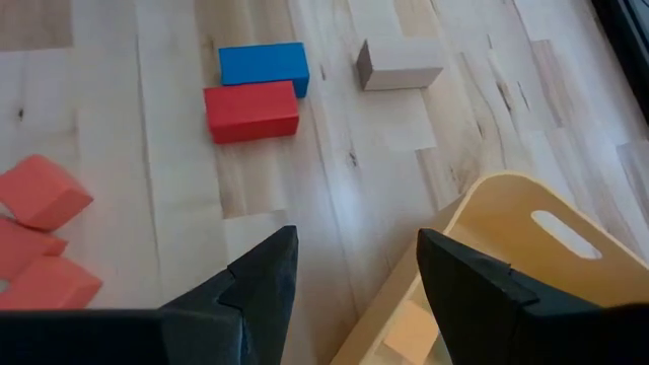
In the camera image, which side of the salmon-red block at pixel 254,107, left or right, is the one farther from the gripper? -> Left
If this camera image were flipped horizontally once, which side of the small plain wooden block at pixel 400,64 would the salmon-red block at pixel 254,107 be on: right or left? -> Right
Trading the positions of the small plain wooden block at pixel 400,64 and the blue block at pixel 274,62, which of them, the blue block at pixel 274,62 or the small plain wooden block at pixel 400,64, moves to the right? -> The blue block
